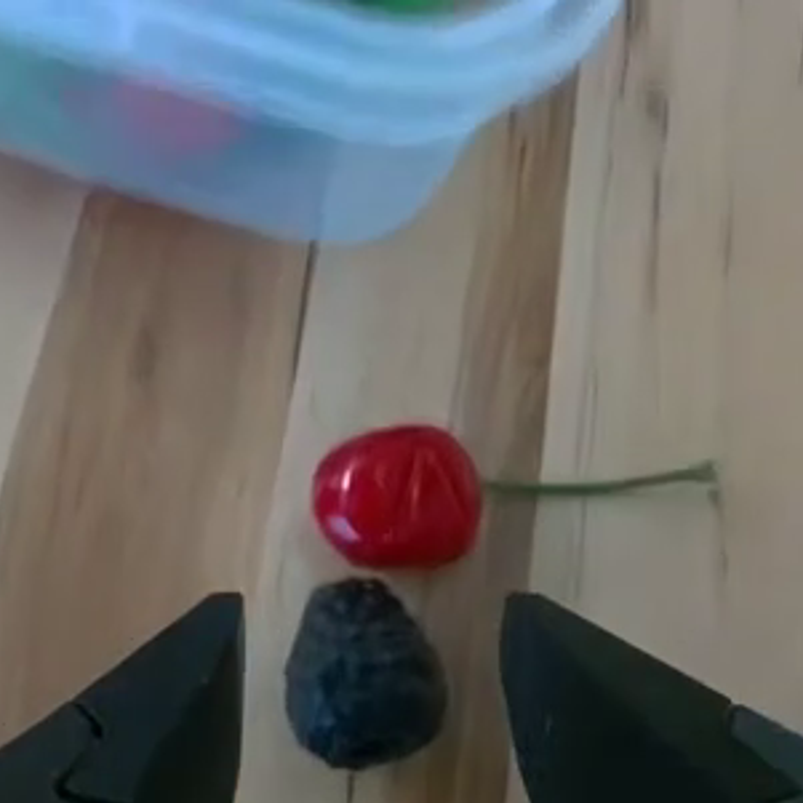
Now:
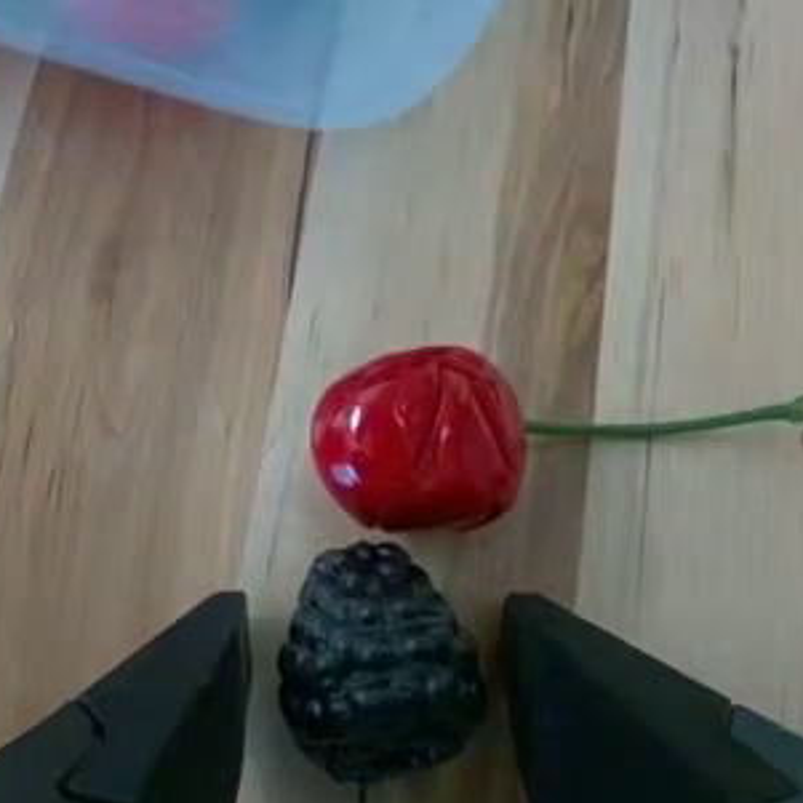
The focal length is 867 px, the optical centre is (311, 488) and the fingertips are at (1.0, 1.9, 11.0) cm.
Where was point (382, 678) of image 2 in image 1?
[365, 684]
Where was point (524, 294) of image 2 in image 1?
[483, 377]
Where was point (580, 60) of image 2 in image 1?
[531, 186]
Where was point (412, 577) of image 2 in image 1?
[389, 605]
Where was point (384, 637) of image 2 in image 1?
[367, 651]
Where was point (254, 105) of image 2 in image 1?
[265, 223]
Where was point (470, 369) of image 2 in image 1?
[436, 443]
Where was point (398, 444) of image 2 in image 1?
[379, 502]
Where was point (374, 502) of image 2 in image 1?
[360, 547]
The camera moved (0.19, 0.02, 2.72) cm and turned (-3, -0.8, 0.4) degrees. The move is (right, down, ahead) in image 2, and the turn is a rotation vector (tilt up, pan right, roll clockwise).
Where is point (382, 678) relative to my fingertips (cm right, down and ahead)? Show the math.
In image 1: (365, 684)
Lens distortion: small
With the camera's turn undone = (365, 684) rotated by (3, 0.8, -0.4) degrees = (378, 637)
Disparity in y = 637 − 678 = -41 px
Pixels from centre = 637 − 488 = 149 px
Depth = (focal length × move down − pixels from centre × move ahead) / disparity = (867 × 0.02 − 149 × 2.72) / (-41) = (17.34 − 405.28) / (-41) = -387.94 / (-41) = 9.5 cm
Right of the camera = (x − centre x) × depth / focal length = (382 − 311) × 9.5 / 867 = 0.8 cm
Down from the camera = (y − centre y) × depth / focal length = (678 − 488) × 9.5 / 867 = 2.1 cm
From the fingertips = (right, down, depth) − fingertips = (0.8, 2.1, 9.5) − (1.0, 1.9, 11.0) = (-0.2, 0.2, -1.5) cm
Between the fingers? yes
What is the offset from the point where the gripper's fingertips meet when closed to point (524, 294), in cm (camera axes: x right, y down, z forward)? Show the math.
In image 1: (483, 377)
Lens distortion: small
With the camera's turn undone = (483, 377) rotated by (3, 0.8, -0.4) degrees = (496, 329)
Disparity in y = 329 − 294 = 35 px
Pixels from centre = 329 − 488 = -159 px
Depth = (focal length × move down − pixels from centre × move ahead) / disparity = (867 × 0.02 − (-159) × 2.72) / 35 = (17.34 − (-432.48)) / 35 = 449.82 / 35 = 12.9 cm
Right of the camera = (x − centre x) × depth / focal length = (524 − 311) × 12.9 / 867 = 3.2 cm
Down from the camera = (y − centre y) × depth / focal length = (294 − 488) × 12.9 / 867 = -2.9 cm
From the fingertips = (right, down, depth) − fingertips = (3.2, -2.9, 12.9) − (1.0, 1.9, 11.0) = (2.2, -4.8, 1.9) cm
Between the fingers? no
